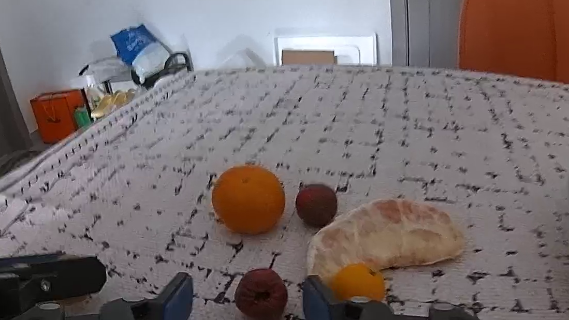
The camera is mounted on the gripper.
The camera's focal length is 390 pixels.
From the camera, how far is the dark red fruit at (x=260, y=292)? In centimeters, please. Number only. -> 16.7
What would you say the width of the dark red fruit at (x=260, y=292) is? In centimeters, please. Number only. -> 2.4
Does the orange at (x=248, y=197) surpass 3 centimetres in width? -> Yes.
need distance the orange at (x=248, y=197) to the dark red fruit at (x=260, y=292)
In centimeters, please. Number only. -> 6.3
